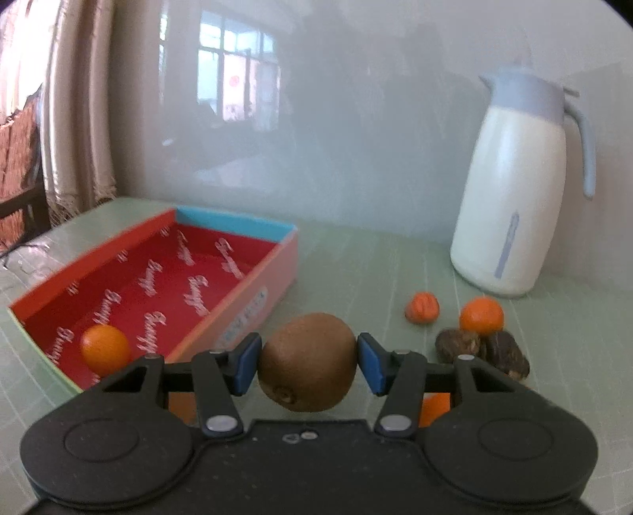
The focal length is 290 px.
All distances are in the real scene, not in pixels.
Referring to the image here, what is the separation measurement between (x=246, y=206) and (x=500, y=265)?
42.3cm

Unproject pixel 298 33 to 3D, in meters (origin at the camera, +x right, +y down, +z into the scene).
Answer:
(-0.016, -0.369, 0.354)

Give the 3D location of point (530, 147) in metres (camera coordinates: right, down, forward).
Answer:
(0.230, -0.126, 0.222)

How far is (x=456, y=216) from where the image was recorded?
39.8cm

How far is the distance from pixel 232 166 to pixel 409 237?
33.0 cm

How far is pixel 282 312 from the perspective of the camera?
10.48 inches

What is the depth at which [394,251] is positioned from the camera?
15.13 inches

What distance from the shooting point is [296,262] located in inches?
11.94

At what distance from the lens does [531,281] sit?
282mm

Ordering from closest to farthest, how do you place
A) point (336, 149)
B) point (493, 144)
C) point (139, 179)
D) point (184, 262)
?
point (493, 144)
point (184, 262)
point (336, 149)
point (139, 179)

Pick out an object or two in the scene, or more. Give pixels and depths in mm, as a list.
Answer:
- white thermos jug [514,185]: 245 mm
- red-lined box [253,300]: 217 mm
- small reddish-orange fruit [422,308]: 248 mm
- brown kiwi [309,361]: 111 mm

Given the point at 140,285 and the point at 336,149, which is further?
the point at 336,149

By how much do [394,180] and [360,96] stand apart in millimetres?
136

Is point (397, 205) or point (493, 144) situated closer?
point (493, 144)

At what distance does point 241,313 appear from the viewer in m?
0.202

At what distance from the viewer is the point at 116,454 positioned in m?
0.039

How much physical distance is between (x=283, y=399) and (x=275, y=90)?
1.496 feet

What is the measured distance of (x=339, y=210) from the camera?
465 mm
